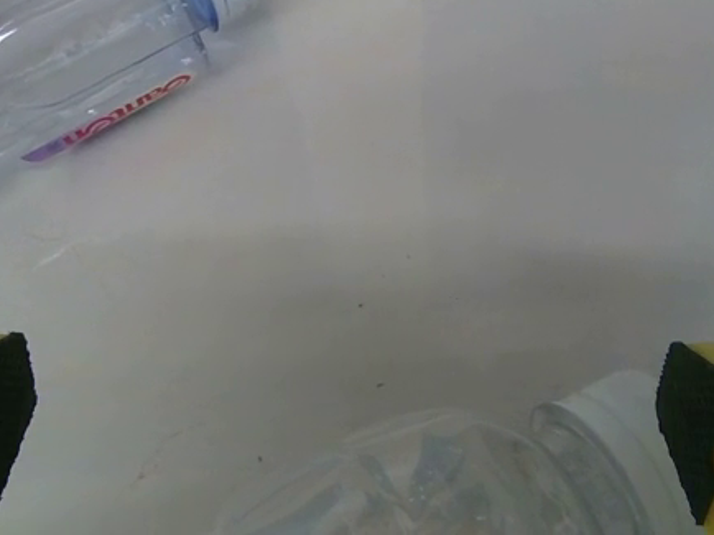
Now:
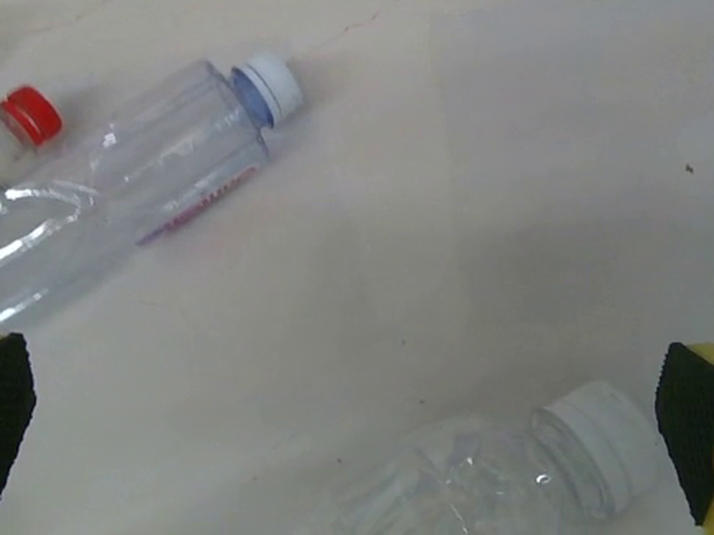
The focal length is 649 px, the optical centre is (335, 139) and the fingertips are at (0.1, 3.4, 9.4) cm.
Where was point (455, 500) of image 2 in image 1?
[419, 532]
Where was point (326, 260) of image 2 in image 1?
[268, 198]
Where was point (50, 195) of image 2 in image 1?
out of view
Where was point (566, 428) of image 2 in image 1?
[585, 430]
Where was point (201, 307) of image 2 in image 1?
[101, 245]
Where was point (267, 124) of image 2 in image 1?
[209, 25]
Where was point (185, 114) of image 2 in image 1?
out of view
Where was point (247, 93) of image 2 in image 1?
out of view
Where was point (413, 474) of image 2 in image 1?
[360, 498]
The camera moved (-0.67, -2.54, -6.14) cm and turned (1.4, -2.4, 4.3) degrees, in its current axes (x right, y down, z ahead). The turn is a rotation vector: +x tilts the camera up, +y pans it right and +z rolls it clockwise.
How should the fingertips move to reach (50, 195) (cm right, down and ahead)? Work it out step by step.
Same point in image 1: out of view, so can't triangulate
Depth by eye ≈ 26.0 cm
Right of the camera = (x - centre x) × depth / focal length = (50 - 335) × 26.0 / 649 = -11.4 cm
Down from the camera = (y - centre y) × depth / focal length = (195 - 139) × 26.0 / 649 = 2.2 cm
Offset = (right, down, depth) - fingertips = (-11.4, 2.2, 26.0) - (0.1, 3.4, 9.4) = (-11.5, -1.2, 16.6) cm
Between the fingers? no
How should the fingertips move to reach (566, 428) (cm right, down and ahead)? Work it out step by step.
Same point in image 1: (585, 430)
Lens distortion: small
With the camera's turn undone = (585, 430) rotated by (-1.4, 2.4, -4.3) degrees = (642, 433)
Shift in x = 642 - 566 = 76 px
Pixels from centre = 642 - 335 = 307 px
Depth = (focal length × move right - pixels from centre × move ahead) / shift = (649 × (-0.67) - 307 × (-6.14)) / 76 = (-434.83 - (-1884.98)) / 76 = 1450.15 / 76 = 19.1 cm
Right of the camera = (x - centre x) × depth / focal length = (566 - 335) × 19.1 / 649 = 6.8 cm
Down from the camera = (y - centre y) × depth / focal length = (428 - 139) × 19.1 / 649 = 8.5 cm
Offset = (right, down, depth) - fingertips = (6.8, 8.5, 19.1) - (0.1, 3.4, 9.4) = (6.7, 5.1, 9.7) cm
Between the fingers? no
